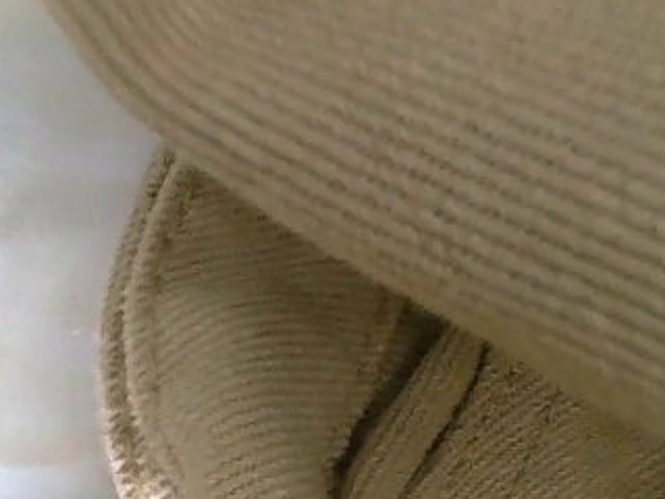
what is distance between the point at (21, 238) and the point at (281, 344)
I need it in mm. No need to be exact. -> 34
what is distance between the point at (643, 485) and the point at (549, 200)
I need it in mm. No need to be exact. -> 61
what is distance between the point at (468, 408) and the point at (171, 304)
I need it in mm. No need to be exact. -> 41
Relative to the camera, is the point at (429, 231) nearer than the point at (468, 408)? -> Yes.
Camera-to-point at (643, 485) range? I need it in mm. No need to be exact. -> 110
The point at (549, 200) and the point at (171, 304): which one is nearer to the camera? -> point at (549, 200)
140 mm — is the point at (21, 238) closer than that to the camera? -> Yes.
